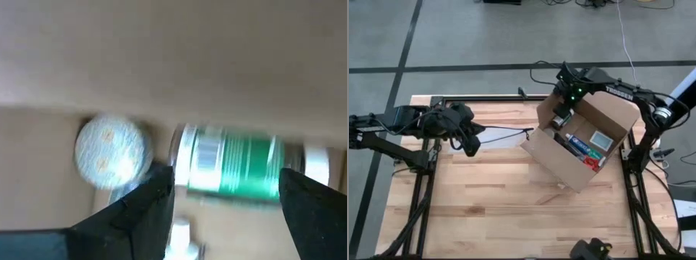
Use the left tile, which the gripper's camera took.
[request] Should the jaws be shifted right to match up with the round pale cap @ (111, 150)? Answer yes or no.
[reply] no
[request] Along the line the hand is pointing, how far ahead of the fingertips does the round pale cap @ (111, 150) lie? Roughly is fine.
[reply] approximately 9 centimeters
